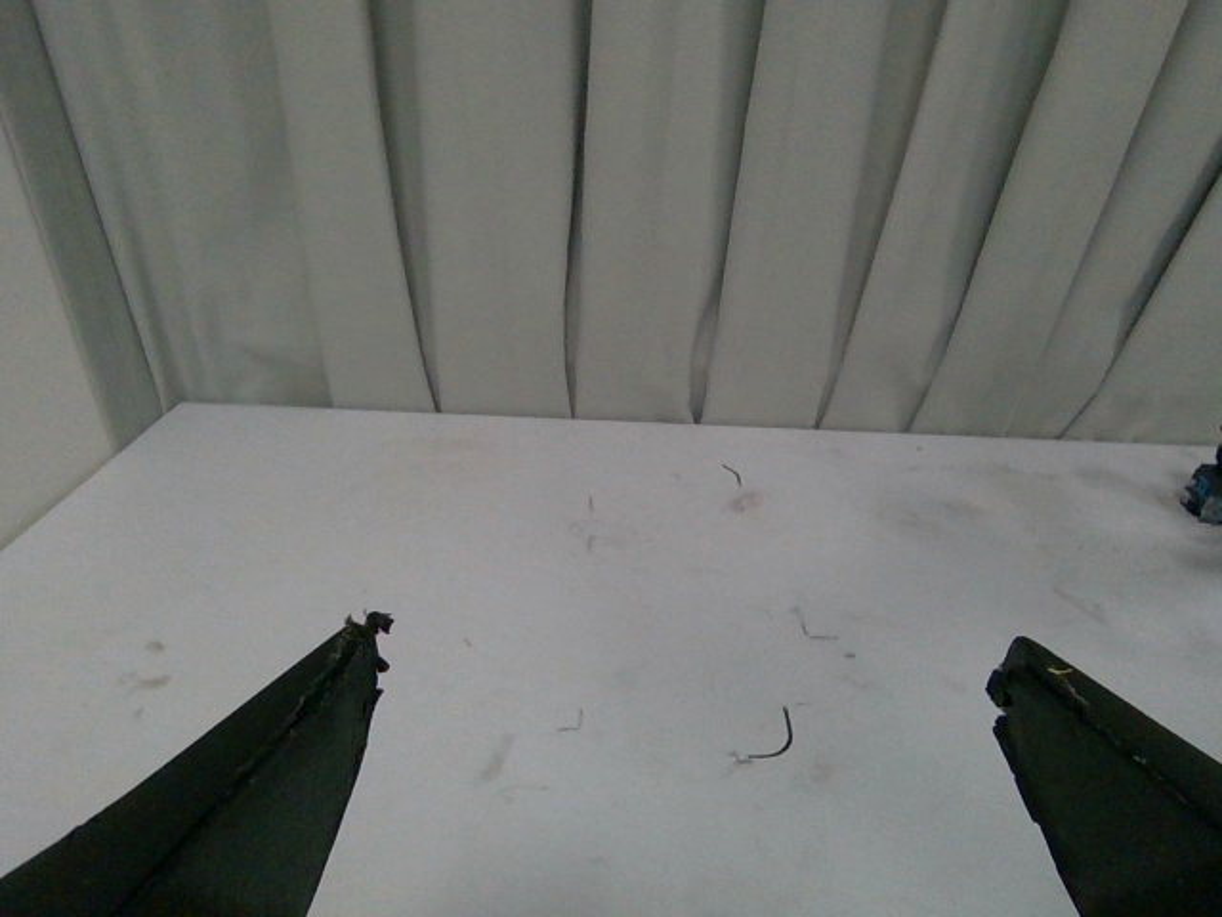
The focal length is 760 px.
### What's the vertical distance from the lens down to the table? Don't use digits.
thirteen inches

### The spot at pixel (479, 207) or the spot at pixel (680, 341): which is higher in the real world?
the spot at pixel (479, 207)

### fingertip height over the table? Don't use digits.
ten inches

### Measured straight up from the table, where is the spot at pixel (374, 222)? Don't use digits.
seven inches

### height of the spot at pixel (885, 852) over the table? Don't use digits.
zero inches

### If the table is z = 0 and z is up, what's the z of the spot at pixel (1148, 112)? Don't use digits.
eleven inches

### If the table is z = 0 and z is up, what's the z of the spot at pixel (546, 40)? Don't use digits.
twelve inches

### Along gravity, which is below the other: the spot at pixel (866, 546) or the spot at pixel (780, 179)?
the spot at pixel (866, 546)

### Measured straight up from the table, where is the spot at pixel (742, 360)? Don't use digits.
three inches

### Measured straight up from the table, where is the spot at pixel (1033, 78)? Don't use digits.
twelve inches

